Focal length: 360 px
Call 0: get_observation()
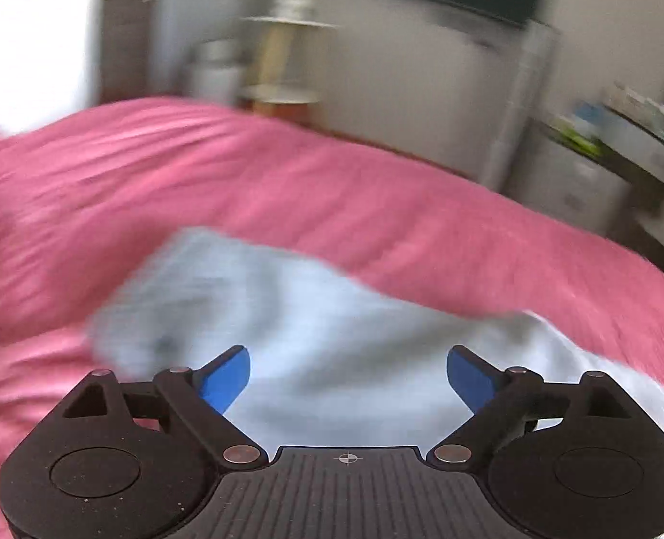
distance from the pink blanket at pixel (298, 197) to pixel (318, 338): 23.6 cm.
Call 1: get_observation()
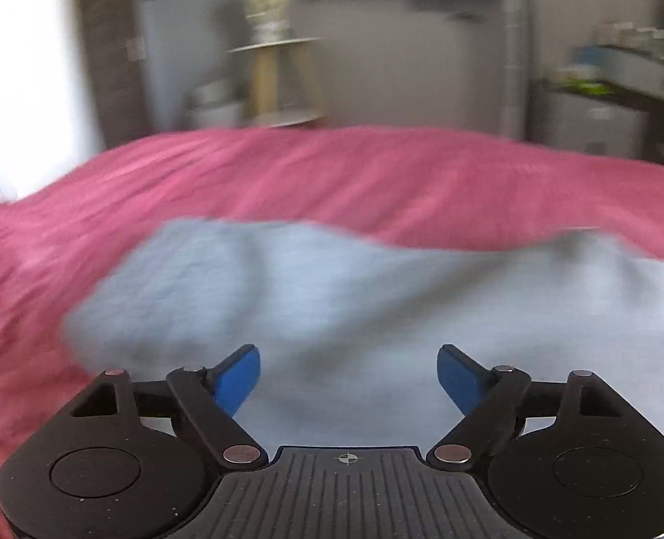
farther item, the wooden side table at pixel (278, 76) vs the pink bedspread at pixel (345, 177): The wooden side table.
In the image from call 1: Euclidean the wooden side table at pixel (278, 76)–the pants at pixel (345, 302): 204.6 cm.
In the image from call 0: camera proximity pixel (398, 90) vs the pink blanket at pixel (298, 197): The pink blanket at pixel (298, 197).
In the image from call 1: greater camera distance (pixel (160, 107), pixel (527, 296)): Pixel (160, 107).
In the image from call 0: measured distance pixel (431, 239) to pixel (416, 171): 17.9 cm.
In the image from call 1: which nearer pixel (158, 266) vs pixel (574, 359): Pixel (574, 359).
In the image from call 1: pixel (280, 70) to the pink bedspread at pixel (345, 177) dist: 180.9 cm.
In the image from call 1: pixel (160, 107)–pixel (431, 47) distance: 192.3 cm.
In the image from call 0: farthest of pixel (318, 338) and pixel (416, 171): Pixel (416, 171).
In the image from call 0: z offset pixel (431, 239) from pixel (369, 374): 17.3 cm.
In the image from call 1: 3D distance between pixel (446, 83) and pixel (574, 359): 178.4 cm.
